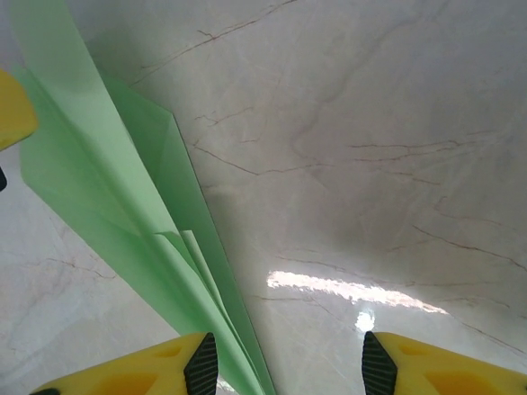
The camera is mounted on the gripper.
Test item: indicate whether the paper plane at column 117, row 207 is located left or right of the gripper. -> left
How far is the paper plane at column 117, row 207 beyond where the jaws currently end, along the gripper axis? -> 2.9 inches
